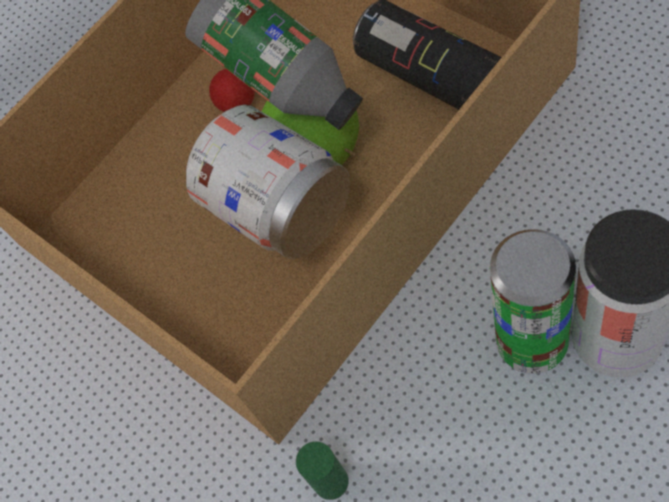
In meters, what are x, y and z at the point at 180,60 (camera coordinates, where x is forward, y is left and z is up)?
(0.881, 0.139, 0.172)

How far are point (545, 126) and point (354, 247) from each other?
0.244 metres

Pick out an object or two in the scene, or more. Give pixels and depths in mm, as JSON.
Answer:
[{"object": "bottle", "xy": [274, 57], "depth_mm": 698}, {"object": "jar", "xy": [267, 181], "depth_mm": 677}, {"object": "can", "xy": [533, 299], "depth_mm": 597}]

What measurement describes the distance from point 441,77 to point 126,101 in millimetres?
275

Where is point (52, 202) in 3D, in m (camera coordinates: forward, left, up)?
(0.841, 0.243, 0.042)

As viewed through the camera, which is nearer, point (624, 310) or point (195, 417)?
point (624, 310)

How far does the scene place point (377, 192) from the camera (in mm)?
801

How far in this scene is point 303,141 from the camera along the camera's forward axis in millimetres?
701

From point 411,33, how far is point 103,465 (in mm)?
420

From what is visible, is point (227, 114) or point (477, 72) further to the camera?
point (477, 72)

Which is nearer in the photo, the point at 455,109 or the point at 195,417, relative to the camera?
the point at 195,417

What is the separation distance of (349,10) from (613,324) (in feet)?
1.370

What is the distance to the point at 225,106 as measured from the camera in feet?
2.748

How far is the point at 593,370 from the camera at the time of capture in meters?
0.707

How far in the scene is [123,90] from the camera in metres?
0.841

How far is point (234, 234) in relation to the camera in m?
0.807

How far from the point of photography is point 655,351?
0.668 meters

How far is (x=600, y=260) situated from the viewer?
1.930ft
